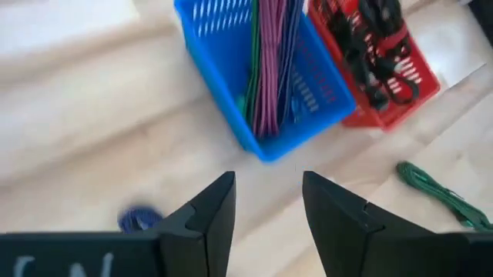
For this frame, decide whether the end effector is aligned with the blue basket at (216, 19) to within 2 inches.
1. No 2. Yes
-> 1
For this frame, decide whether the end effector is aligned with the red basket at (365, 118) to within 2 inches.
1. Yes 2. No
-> 2
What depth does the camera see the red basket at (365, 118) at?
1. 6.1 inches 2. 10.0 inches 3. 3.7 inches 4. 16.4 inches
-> 2
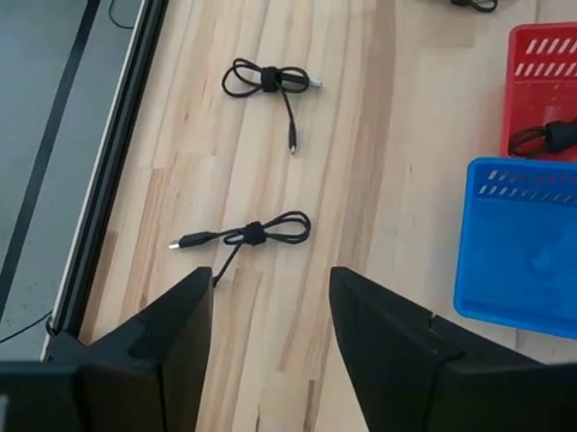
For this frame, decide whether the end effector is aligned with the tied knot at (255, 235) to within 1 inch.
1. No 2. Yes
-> 1
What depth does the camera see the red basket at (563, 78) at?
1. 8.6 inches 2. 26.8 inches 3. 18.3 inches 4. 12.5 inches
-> 4
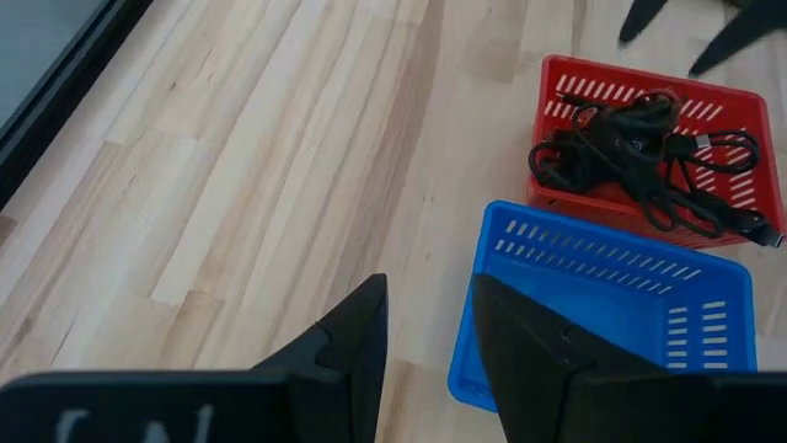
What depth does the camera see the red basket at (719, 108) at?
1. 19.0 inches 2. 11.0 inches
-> 2
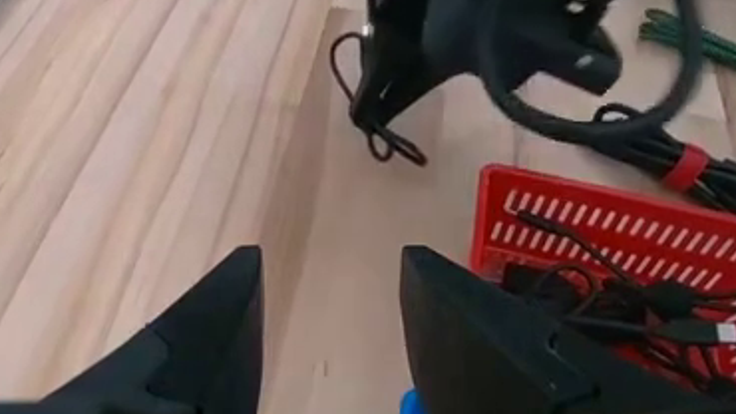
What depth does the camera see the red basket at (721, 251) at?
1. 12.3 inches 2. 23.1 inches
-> 1
